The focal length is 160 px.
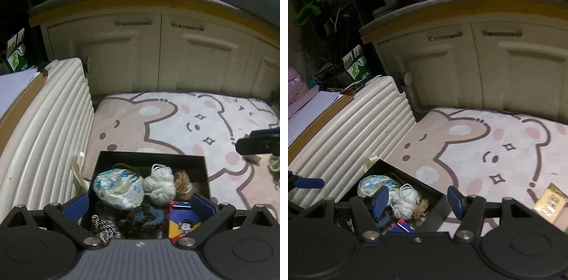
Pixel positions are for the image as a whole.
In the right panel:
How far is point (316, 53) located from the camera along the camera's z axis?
27.60 inches

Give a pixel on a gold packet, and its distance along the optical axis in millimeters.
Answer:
(549, 203), 211 millimeters

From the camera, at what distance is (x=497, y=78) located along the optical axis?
423 mm

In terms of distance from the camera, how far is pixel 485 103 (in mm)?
504

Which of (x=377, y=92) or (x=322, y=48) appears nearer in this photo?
(x=377, y=92)

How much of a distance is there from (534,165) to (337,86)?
0.791 meters

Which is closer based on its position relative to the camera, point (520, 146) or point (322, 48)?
point (520, 146)

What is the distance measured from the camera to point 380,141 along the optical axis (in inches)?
17.65

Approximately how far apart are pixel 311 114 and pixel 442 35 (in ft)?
1.368

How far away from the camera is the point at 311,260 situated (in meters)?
0.030

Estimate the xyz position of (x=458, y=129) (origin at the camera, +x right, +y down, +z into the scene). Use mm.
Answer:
(90, -32, 472)

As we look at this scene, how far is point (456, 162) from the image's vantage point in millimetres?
383

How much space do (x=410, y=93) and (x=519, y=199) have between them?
53.6 centimetres

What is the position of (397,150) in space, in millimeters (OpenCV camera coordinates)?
(-93, 31, 489)

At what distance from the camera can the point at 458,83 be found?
1.642ft

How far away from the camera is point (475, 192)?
0.309 m

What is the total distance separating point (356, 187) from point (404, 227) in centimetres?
15.5

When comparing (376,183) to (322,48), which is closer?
(376,183)
